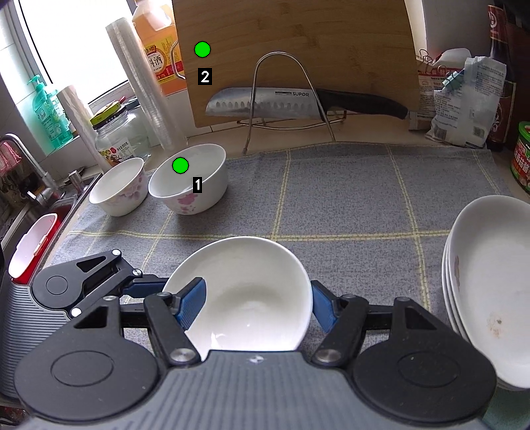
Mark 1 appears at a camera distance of 33.6 cm.
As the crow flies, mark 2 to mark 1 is 19.1 cm.
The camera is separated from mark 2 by 30.2 cm.
